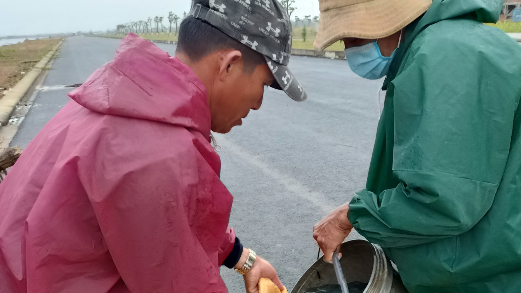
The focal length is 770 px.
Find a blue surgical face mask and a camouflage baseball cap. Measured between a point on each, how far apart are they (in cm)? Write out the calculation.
Blue surgical face mask: pixel (367, 61), depth: about 143.8 cm
Camouflage baseball cap: pixel (251, 23), depth: about 117.3 cm
Offset across the image: about 21.1 cm
Depth offset = 143.8 - 117.3 = 26.5 cm
Total distance = sqrt(offset across the image^2 + depth offset^2) = sqrt(21.1^2 + 26.5^2) = 33.9 cm
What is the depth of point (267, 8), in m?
1.188
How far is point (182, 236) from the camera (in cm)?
102.7
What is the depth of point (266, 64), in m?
1.202
